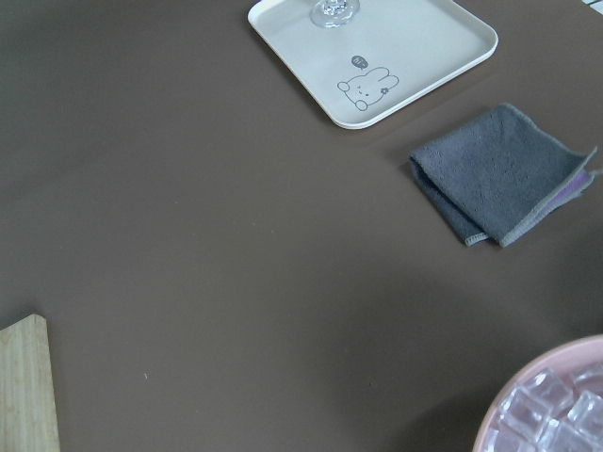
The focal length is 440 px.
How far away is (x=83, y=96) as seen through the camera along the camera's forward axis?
0.649m

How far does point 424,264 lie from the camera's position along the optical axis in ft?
1.310

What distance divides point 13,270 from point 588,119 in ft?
2.126

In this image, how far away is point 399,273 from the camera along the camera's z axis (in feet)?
1.312

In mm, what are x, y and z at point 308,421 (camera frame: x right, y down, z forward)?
(5, 160, 354)

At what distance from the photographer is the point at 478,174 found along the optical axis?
42.3cm

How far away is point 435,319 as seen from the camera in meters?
0.372

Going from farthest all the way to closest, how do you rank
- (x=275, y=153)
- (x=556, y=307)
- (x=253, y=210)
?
(x=275, y=153)
(x=253, y=210)
(x=556, y=307)

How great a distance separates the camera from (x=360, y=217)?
43.9 centimetres

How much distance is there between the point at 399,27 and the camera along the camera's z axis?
1.865ft

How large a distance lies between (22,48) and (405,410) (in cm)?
84.7

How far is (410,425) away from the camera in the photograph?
336 millimetres

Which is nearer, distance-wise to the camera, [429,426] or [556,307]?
[429,426]

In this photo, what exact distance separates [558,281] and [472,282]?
0.068m

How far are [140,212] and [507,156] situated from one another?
15.79 inches

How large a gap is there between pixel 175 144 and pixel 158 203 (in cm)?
9.0

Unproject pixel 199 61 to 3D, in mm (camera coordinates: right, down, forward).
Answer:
(-149, -236, 629)

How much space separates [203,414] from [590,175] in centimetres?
40.5

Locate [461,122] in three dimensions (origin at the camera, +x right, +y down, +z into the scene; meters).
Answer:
(0.171, -0.110, 0.471)

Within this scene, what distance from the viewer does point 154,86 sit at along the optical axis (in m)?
0.624

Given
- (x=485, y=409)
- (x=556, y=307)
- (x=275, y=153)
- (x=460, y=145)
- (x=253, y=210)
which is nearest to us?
(x=485, y=409)

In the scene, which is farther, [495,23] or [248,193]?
[495,23]

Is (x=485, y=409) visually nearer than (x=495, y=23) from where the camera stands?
Yes
